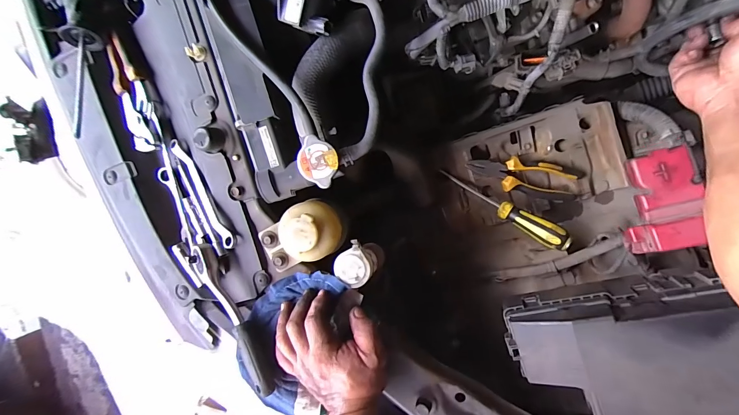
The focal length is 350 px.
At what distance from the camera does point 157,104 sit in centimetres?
46.2

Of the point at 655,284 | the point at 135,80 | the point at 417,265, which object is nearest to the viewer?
the point at 655,284

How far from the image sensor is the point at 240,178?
43.9 cm

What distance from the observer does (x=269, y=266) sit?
1.471ft

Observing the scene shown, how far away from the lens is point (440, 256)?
0.582 m

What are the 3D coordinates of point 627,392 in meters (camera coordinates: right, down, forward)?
(0.252, 0.181, 0.339)

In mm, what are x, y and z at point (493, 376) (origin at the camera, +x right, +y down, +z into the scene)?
(175, 239, 490)

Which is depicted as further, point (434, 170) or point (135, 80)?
point (434, 170)

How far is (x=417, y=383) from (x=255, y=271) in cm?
24.0

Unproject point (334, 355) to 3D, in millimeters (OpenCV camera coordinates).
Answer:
(-36, 152, 354)

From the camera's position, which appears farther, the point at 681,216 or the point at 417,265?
the point at 417,265

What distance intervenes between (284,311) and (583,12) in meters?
0.537

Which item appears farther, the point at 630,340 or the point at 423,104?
the point at 423,104

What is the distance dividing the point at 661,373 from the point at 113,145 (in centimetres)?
67.5

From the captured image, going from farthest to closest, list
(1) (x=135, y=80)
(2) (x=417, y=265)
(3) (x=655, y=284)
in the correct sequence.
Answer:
(2) (x=417, y=265), (1) (x=135, y=80), (3) (x=655, y=284)

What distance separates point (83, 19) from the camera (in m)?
0.440

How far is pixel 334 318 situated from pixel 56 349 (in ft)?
6.971

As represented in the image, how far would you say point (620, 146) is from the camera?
0.533 meters

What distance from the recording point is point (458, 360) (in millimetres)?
499

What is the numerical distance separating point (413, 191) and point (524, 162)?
189mm

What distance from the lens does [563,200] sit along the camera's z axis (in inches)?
21.96

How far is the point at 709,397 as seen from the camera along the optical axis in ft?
1.021

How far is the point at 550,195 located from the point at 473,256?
0.510ft
